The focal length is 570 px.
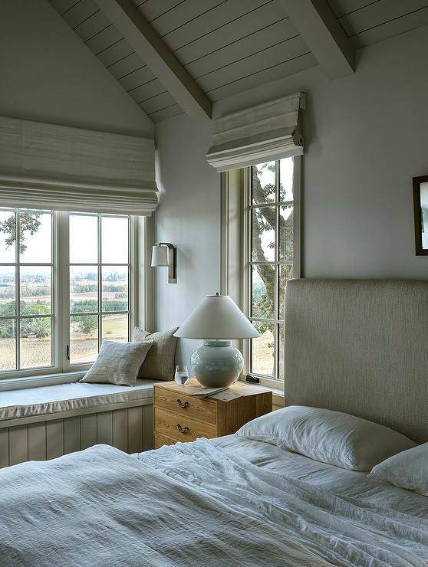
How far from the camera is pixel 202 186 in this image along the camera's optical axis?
3963 mm

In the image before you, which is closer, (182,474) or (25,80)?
(182,474)

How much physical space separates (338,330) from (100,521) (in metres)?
1.57

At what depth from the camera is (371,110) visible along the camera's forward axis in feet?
9.33

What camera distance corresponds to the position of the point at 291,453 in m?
2.51

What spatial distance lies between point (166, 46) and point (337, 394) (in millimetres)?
2433

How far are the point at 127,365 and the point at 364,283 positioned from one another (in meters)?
1.92

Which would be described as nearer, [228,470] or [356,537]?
[356,537]

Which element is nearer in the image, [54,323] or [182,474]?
[182,474]

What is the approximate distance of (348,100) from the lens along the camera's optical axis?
295cm

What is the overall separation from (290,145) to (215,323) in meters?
1.09

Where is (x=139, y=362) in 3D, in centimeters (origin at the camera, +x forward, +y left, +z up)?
(406, 53, -56)

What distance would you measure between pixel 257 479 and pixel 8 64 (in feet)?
10.4

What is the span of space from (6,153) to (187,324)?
172cm

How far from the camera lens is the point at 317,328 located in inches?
117

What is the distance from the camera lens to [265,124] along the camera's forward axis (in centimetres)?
334

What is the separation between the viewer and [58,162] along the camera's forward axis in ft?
13.1

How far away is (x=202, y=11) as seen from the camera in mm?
3254

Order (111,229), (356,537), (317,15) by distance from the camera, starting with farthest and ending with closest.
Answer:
(111,229), (317,15), (356,537)

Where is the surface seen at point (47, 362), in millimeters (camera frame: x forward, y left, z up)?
(4148, 1223, -582)

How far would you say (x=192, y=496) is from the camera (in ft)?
6.30

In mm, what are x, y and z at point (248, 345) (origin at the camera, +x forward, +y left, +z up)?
(3766, -227, -416)

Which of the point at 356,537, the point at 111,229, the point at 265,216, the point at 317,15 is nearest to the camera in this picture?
the point at 356,537
